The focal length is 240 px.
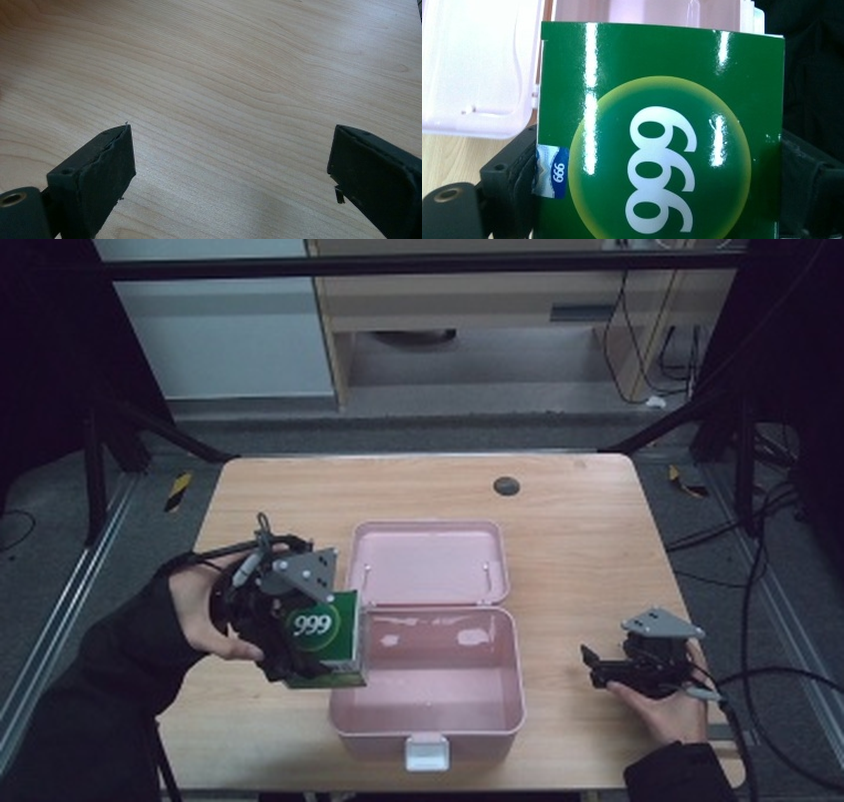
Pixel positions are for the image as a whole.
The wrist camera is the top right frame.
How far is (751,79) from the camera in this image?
2.93 inches

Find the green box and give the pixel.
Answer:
[656,147]

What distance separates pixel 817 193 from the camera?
0.063 m

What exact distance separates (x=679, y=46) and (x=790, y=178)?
0.051 meters

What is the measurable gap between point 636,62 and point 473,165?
0.303 m

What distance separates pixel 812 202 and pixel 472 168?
33.4 cm

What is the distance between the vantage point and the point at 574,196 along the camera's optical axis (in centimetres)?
7.2

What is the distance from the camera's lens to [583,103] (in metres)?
0.073

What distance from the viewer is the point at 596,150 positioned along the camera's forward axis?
0.237 feet

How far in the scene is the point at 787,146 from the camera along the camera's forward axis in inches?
2.88

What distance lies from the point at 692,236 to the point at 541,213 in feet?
0.151

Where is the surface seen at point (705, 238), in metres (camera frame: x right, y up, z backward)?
(0.022, -0.036, -0.072)

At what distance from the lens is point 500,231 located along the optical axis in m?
0.066

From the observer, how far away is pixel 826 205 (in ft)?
0.211

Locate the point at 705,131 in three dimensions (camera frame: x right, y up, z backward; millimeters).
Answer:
(22, -4, -73)
